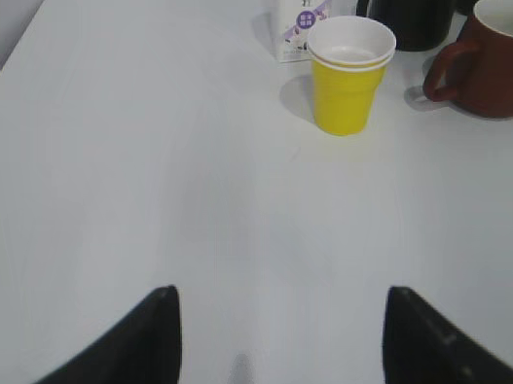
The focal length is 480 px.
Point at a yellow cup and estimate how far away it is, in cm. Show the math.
Pixel: (352, 49)
Endpoints: (351, 17), (351, 133)
Span in the image = 133 − 17 = 116 px
Real span ≈ 9.9 cm
Distance = focal length × real span / span in the image = 480 × 9.9 / 116 = 41.0 cm
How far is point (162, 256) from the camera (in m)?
0.346
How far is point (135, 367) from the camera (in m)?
0.089
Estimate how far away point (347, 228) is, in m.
0.362
